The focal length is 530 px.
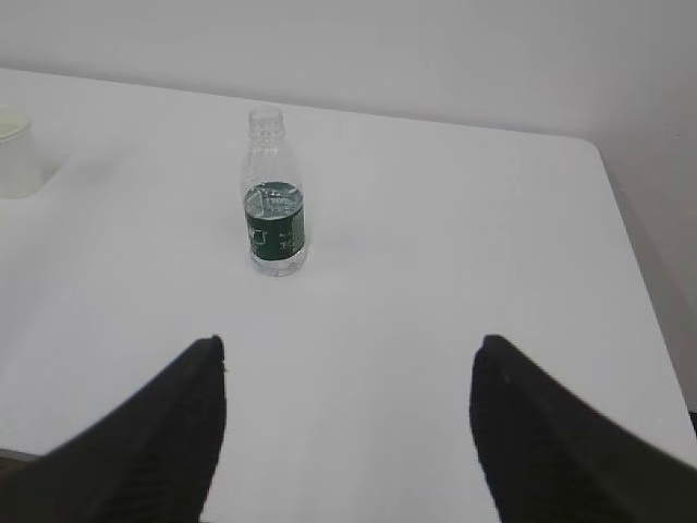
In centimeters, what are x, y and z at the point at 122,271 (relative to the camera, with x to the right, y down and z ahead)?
(-23.2, 3.0, 54.5)

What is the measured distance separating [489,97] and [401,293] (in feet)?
1.242

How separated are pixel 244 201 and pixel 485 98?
431 mm

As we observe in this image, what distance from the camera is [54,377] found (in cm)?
45.2

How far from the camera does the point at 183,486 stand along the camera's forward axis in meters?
0.090

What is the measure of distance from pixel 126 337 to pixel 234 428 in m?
0.140

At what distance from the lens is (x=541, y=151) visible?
2.456 ft

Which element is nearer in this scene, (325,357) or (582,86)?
(325,357)

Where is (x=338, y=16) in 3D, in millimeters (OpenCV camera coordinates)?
(-17, -304, 726)

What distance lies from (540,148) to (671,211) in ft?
0.870

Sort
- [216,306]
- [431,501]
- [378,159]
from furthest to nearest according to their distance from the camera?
1. [378,159]
2. [216,306]
3. [431,501]

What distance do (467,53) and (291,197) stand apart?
38.1 cm

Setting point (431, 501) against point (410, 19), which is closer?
point (431, 501)

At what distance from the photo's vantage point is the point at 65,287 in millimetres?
524

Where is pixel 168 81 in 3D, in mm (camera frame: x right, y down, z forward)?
(-286, -252, 842)

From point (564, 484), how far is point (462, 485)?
361 mm

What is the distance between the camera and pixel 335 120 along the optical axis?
776mm

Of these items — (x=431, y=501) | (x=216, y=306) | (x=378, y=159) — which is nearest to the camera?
(x=431, y=501)

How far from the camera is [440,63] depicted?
74.9 centimetres

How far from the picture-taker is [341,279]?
55.3 cm

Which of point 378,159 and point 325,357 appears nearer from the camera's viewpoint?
point 325,357

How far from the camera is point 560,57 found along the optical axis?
28.15 inches

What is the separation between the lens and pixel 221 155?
69.8 cm
